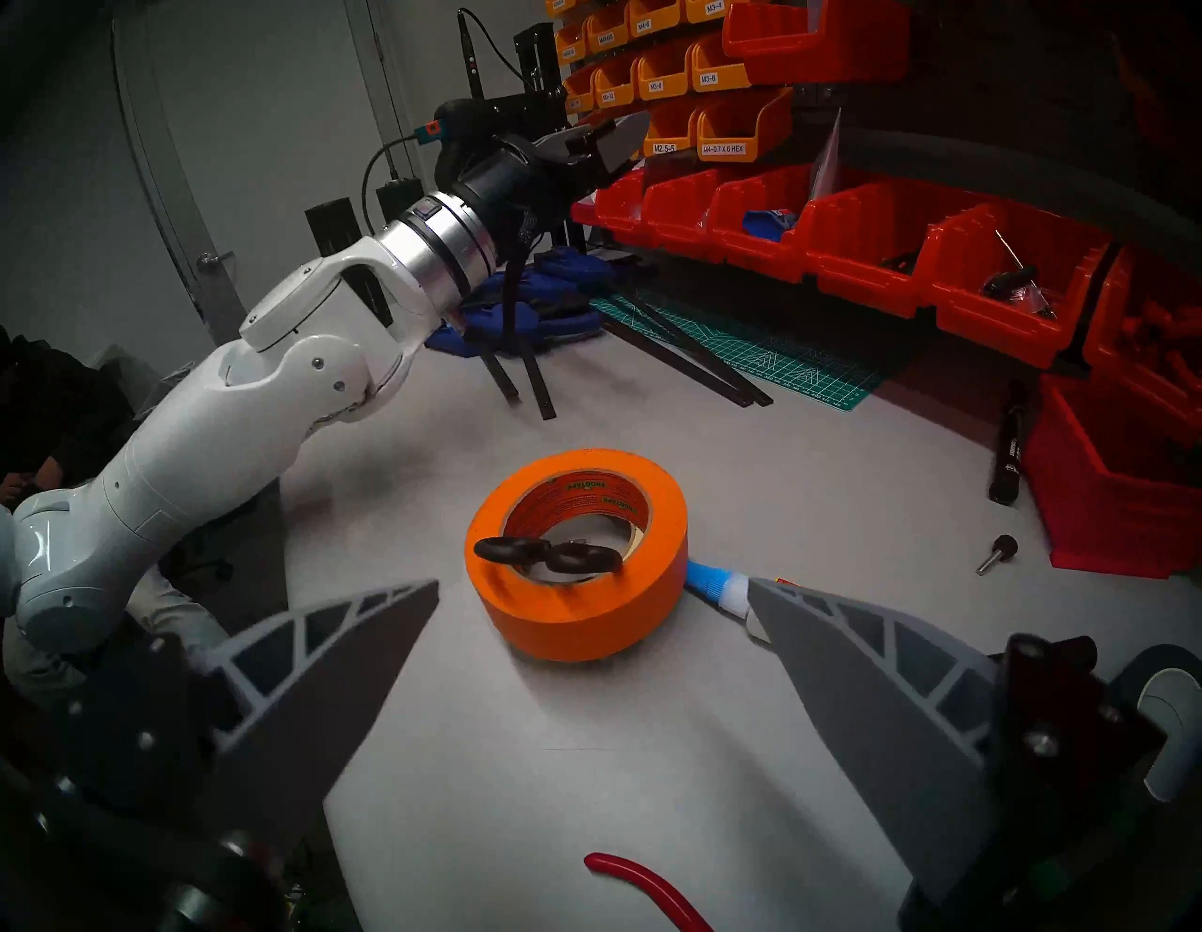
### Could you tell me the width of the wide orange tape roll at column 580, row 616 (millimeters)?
109 millimeters.

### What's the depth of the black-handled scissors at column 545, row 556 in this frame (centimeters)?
19.5 centimeters.

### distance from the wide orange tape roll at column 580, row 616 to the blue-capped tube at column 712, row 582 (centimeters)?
8.9 centimeters.

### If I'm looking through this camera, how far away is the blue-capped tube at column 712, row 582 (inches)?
9.7 inches.

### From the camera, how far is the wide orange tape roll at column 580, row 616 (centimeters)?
19.1 centimeters.

